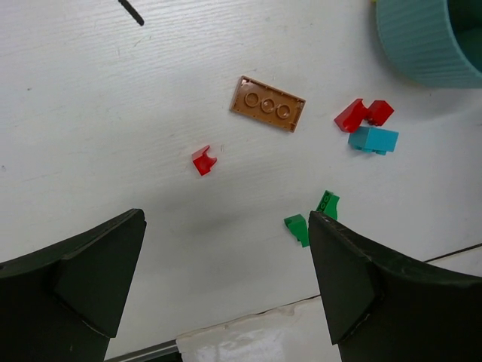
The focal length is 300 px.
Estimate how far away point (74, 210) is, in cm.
28.3
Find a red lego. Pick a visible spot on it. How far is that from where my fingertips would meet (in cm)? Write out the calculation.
Where the fingertips would meet: at (224, 217), depth ≈ 14.9 cm
Red lego: at (349, 121), depth ≈ 28.6 cm
Ahead = object depth − fingertip depth = 28.6 − 14.9 = 13.7 cm
Right of the fingertips ≈ 11.6 cm
Down from the fingertips ≈ -7.8 cm
Distance = √(ahead² + right² + down²) = √(13.7² + 11.6² + (-7.8)²) = 19.6 cm
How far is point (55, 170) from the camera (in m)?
0.271
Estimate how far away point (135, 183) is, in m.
0.285
